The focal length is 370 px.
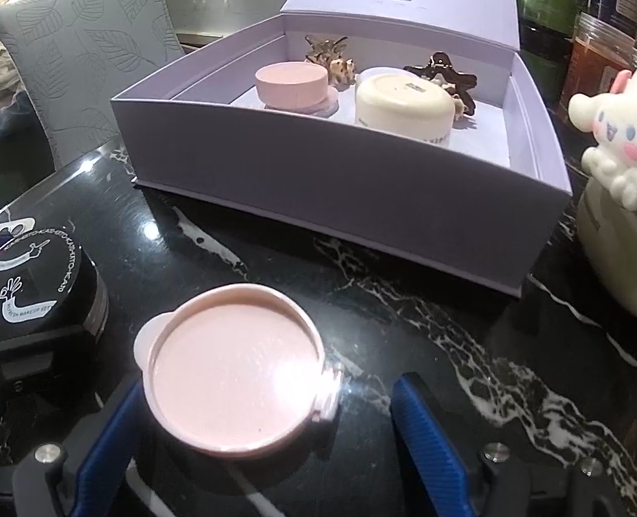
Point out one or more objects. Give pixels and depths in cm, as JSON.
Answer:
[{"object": "lilac box", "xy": [333, 199], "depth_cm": 15.8}]

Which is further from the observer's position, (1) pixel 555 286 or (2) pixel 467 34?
(2) pixel 467 34

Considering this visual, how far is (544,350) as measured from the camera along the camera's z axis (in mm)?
134

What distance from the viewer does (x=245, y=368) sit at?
0.356 ft

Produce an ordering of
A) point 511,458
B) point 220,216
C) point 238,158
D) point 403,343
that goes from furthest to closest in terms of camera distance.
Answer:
1. point 220,216
2. point 238,158
3. point 403,343
4. point 511,458

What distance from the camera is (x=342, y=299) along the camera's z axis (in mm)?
151

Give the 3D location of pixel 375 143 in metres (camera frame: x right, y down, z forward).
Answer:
(0.022, -0.043, 0.131)

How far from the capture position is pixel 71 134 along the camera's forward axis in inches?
23.83

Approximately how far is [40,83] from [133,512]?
0.804m

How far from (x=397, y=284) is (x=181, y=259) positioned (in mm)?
100

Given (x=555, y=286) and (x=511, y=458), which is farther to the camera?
(x=555, y=286)

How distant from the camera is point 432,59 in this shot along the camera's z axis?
0.788 feet

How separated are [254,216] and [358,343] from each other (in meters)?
0.086

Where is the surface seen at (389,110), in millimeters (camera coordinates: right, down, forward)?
(36, -71, 166)

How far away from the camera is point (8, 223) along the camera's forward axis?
0.175 metres

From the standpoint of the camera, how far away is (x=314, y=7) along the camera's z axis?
0.956 feet

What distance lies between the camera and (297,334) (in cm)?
11.7

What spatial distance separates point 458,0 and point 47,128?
2.489 ft
